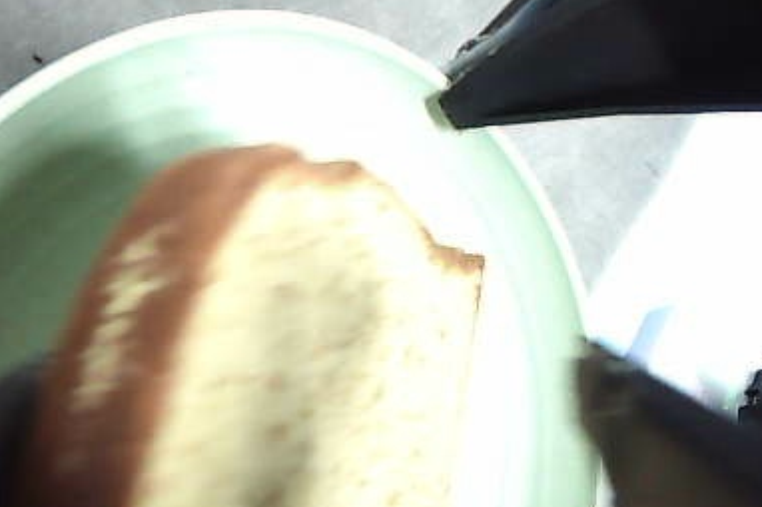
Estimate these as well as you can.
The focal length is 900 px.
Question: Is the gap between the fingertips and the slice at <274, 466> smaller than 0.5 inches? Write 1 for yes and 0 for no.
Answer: 0

